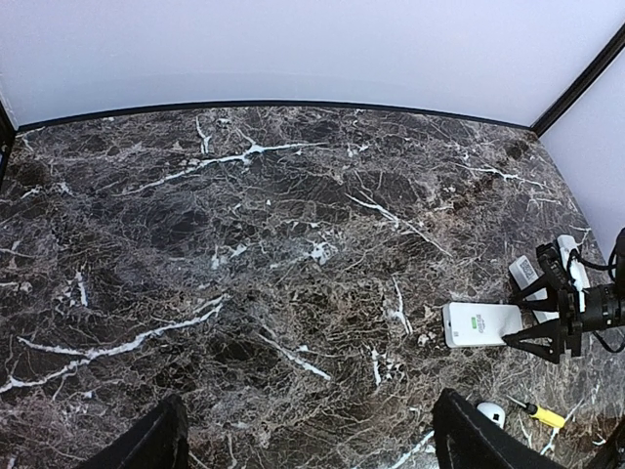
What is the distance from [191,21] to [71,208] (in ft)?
0.885

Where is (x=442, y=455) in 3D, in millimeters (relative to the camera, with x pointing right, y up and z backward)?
(42, -67, -81)

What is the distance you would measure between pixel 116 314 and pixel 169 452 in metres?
0.260

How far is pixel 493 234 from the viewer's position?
0.477 metres

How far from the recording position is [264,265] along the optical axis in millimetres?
358

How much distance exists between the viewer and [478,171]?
543 millimetres

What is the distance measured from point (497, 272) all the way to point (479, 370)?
158 millimetres

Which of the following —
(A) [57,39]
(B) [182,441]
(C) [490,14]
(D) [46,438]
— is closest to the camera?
(B) [182,441]

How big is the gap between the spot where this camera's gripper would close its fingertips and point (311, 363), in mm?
240

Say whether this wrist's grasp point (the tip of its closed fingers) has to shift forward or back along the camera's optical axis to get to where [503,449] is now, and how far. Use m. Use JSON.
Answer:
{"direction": "back", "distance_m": 0.037}

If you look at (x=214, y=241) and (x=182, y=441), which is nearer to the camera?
(x=182, y=441)

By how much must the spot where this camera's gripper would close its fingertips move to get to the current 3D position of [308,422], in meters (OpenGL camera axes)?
(0.001, -0.127, -0.199)

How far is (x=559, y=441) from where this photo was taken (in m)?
0.334

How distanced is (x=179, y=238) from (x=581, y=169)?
0.939 m

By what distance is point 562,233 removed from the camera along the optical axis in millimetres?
546

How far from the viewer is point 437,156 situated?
20.69 inches

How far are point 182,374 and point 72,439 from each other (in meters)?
0.133

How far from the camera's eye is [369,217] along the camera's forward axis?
42.5cm

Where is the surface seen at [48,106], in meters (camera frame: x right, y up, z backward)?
(-0.374, 0.190, -0.366)

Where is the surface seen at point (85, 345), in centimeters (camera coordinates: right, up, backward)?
(-21.3, -10.7, -26.7)

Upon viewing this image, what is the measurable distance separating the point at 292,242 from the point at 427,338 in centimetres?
19.5

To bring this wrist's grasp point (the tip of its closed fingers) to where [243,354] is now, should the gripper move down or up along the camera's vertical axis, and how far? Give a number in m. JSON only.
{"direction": "down", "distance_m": 0.060}

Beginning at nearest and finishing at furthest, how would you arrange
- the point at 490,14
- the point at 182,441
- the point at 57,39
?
the point at 182,441
the point at 57,39
the point at 490,14

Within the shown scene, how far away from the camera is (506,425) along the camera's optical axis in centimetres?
33.2

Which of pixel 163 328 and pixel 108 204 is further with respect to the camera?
pixel 108 204

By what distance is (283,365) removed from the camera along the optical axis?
313 mm

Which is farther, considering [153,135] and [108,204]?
[153,135]
